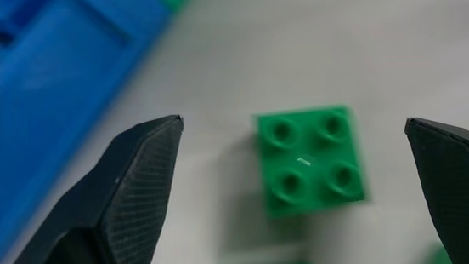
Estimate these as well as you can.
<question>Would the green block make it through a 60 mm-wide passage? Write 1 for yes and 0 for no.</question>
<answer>1</answer>
